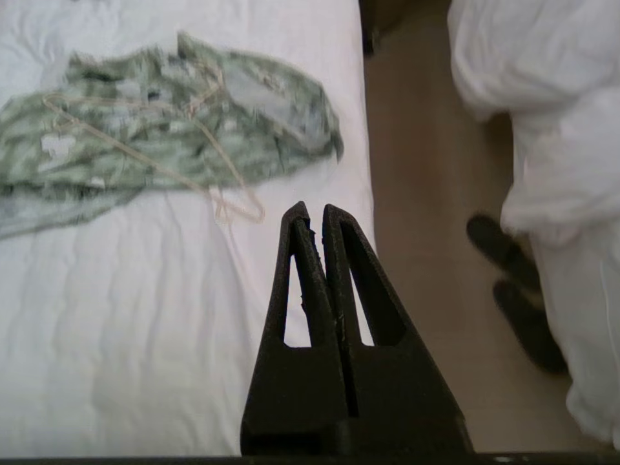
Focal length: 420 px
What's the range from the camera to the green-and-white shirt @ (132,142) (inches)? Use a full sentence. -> The camera is separated from the green-and-white shirt @ (132,142) by 24.8 inches.
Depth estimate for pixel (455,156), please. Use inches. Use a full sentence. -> In this image, the depth of pixel (455,156) is roughly 55.0 inches.
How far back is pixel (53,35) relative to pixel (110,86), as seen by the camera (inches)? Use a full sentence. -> Pixel (53,35) sits deeper in the scene than pixel (110,86), by 4.4 inches.
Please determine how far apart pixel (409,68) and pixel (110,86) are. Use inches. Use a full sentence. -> A straight line from pixel (409,68) to pixel (110,86) would be 46.8 inches long.
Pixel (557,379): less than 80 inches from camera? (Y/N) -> Y
